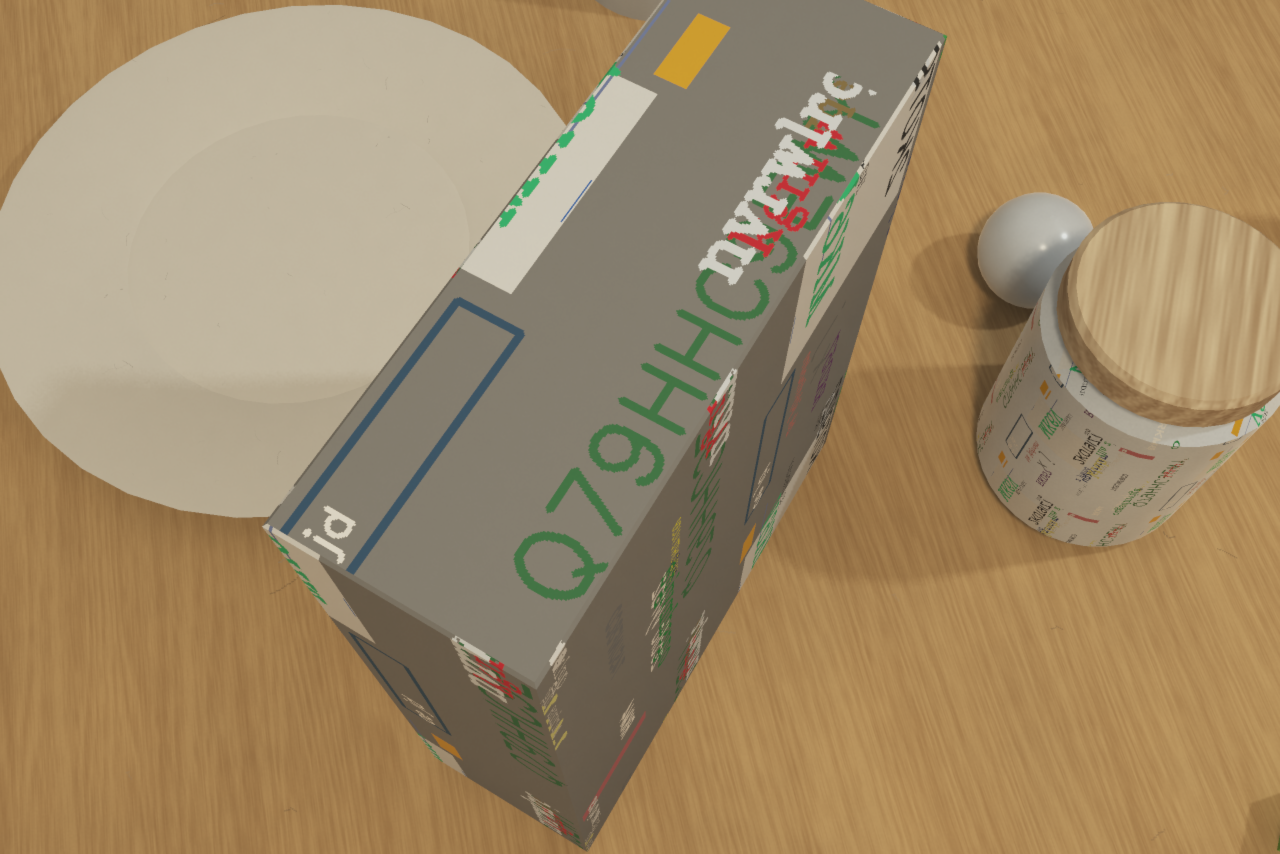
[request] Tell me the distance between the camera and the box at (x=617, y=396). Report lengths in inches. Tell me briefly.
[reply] Somewhere near 9.6in.
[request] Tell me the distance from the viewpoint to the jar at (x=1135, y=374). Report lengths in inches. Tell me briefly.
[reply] Maybe 14.3in.
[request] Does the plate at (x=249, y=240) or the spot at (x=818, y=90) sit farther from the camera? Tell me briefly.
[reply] the plate at (x=249, y=240)
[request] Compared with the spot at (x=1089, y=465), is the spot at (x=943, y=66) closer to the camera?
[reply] No
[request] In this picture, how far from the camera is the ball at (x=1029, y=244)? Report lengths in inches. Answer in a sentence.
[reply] I'd say 18.3in.
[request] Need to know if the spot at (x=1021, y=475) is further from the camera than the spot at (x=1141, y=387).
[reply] Yes
